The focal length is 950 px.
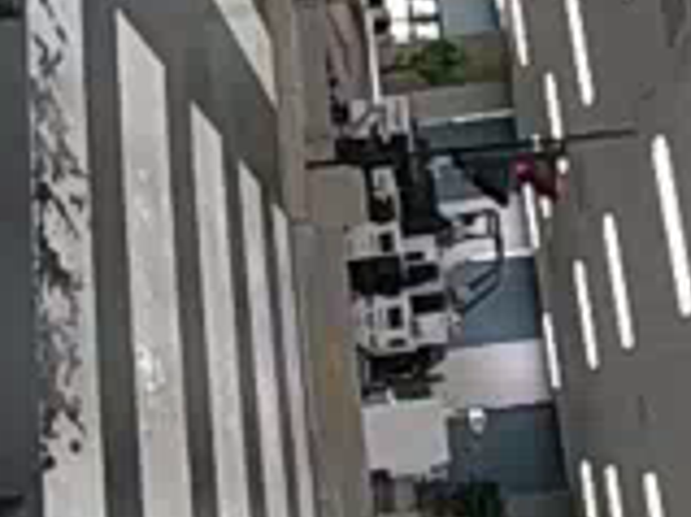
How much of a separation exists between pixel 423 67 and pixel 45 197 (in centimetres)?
1341.2

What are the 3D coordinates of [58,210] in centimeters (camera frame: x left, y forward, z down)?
(81.6, 269.4, -13.7)

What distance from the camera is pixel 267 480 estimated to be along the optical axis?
4.946 metres

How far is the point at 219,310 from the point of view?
4399mm

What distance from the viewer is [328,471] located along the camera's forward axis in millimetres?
6842

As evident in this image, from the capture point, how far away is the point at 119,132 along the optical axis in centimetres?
329.5

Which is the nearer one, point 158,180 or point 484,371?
point 158,180

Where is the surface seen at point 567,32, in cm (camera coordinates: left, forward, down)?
(-227.9, 967.0, -233.4)

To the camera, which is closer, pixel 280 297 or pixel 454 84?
pixel 280 297

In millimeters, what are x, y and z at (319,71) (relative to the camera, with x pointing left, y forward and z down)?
(236, 8500, -1687)

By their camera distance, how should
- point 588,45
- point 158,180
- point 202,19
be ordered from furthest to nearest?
point 588,45
point 202,19
point 158,180

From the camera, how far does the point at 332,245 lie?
26.341 feet

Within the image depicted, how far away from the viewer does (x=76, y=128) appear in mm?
2899

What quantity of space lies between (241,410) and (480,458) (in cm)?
1134.9

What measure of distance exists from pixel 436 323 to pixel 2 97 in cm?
804.8

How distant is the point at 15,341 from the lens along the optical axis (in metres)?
2.331

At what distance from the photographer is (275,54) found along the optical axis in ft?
22.970

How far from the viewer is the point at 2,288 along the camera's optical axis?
229.7 centimetres

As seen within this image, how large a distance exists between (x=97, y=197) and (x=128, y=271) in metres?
0.315

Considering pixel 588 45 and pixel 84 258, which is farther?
pixel 588 45

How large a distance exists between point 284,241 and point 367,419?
9.182 feet

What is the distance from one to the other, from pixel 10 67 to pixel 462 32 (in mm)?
13659

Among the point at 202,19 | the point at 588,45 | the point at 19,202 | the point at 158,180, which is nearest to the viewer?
the point at 19,202
